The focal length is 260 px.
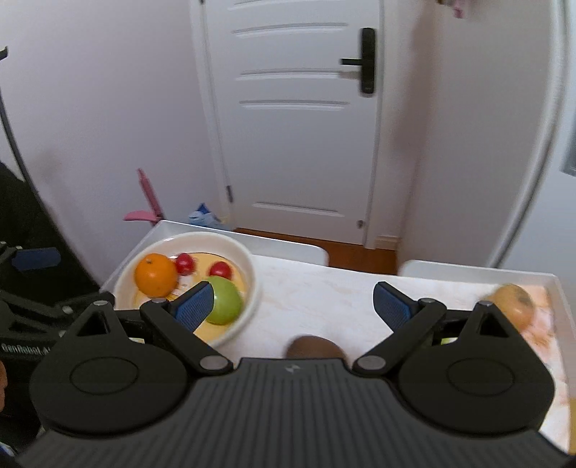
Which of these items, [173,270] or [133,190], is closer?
[173,270]

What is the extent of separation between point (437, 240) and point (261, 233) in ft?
3.474

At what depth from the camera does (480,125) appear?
16.68 inches

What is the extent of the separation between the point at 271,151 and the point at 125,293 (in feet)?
3.425

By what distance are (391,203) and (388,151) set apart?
27.4cm

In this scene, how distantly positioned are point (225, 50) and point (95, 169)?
0.748 m

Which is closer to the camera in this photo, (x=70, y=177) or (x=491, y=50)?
(x=491, y=50)

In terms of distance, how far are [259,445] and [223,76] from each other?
128.2cm

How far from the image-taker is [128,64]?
680 mm

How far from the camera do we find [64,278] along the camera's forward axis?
44.8cm

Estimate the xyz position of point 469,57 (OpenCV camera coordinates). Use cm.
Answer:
(41.1, -37.7, 42.8)

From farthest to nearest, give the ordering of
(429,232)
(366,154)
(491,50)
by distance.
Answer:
(366,154), (429,232), (491,50)

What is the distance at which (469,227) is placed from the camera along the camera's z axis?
0.476 m

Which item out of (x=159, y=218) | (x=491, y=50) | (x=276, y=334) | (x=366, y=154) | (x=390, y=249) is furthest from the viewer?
(x=390, y=249)

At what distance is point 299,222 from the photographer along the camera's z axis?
1471 mm

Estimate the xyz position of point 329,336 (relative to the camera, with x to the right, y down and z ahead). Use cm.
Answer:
(4.3, 13.1, 28.4)

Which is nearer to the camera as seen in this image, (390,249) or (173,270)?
(173,270)

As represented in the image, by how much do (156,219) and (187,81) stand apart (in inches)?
30.84

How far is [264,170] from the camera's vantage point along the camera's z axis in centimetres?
132.2

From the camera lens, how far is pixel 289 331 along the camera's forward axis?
0.958ft

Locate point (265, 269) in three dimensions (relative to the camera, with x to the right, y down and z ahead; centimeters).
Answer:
(-3.6, 6.7, 36.8)

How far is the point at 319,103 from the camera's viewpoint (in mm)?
1046

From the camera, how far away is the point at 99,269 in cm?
72.3
